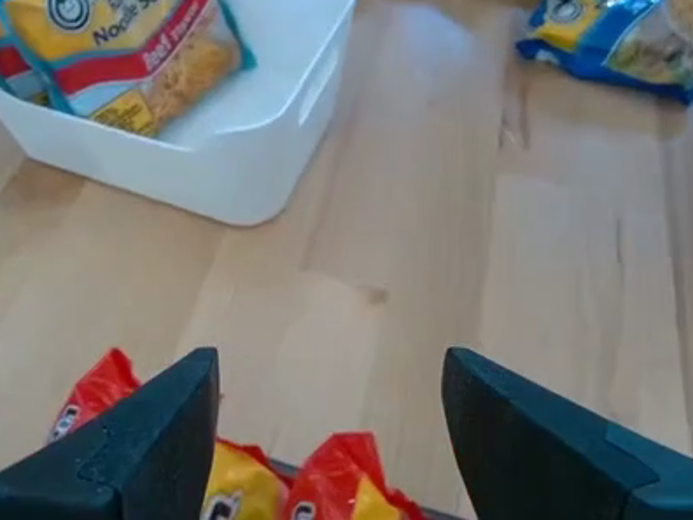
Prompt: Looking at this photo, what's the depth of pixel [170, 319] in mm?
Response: The distance between the lens and pixel [170, 319] is 278 millimetres.

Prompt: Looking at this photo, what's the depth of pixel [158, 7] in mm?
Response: The distance between the lens and pixel [158, 7] is 304 millimetres.

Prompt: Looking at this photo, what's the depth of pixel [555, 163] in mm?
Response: The distance between the lens and pixel [555, 163] is 355 millimetres.

